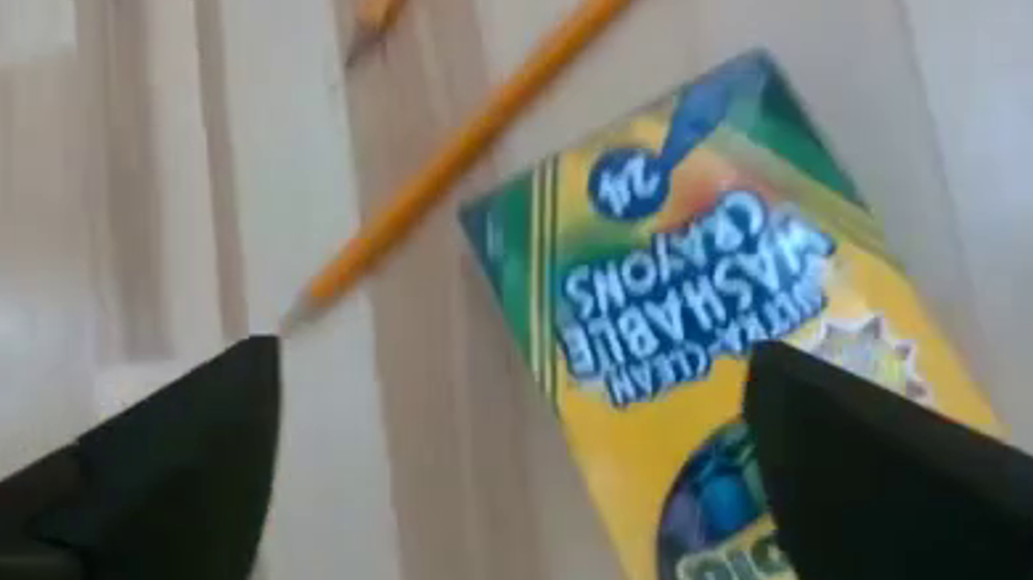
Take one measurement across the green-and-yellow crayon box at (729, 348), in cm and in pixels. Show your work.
True size ≈ 7.1 cm
Endpoints: (567, 437), (891, 262)
Size in the image = √((891 − 567)² + (437 − 262)²) = 368 px
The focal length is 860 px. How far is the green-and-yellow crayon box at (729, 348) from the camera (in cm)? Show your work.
Depth = focal length × true size / size in the image = 860 × 7.1 / 368 = 16.6 cm
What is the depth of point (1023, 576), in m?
0.06
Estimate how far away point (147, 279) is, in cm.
25.5
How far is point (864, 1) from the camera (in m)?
0.20
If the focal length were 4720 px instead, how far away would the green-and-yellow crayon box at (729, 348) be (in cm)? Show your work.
Depth = focal length × true size / size in the image = 4720 × 7.1 / 368 = 91.1 cm
